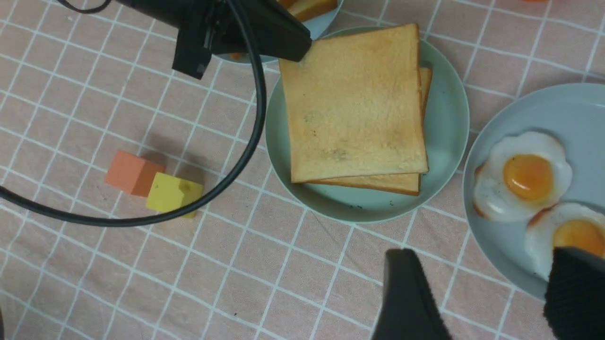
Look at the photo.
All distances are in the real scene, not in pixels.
**Question:** Distance, the point at x=476, y=132 to the point at x=146, y=123?
**Answer:** 33.6 cm.

**Question:** Less than 20 cm from the camera: is that where the point at x=588, y=154 is? True or false?
**Answer:** False.

**Question:** Roughly how far is the point at x=588, y=154 from the point at x=298, y=120 in the actual scene?
**Answer:** 24.5 cm.

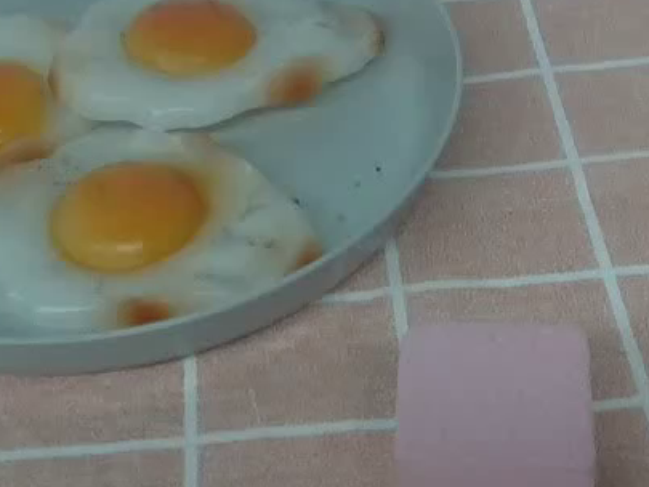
**Question:** Distance, the point at x=297, y=385 to the point at x=479, y=34?
**Answer:** 13.7 cm.

**Question:** Less than 15 cm from the camera: is that where the point at x=547, y=127 is? True or false?
**Answer:** False.

**Question:** Roughly how far is the point at x=569, y=116 from the point at x=189, y=233 in the actual scene?
**Answer:** 10.6 cm.

